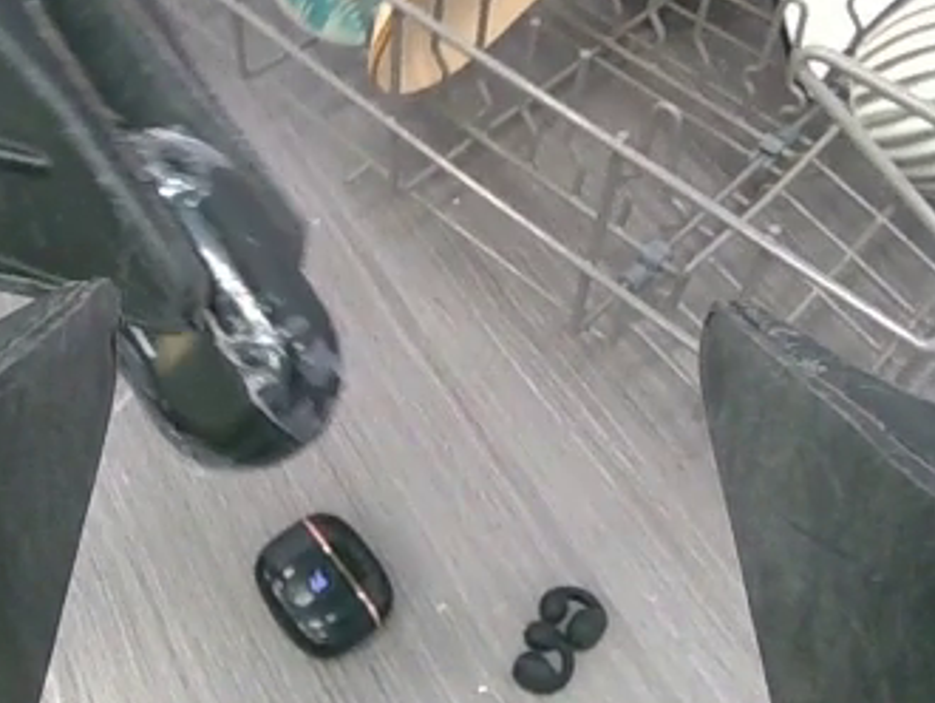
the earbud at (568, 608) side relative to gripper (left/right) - Right
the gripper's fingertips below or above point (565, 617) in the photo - Above
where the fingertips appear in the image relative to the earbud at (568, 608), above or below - Above
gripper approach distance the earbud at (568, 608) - 7.3 centimeters
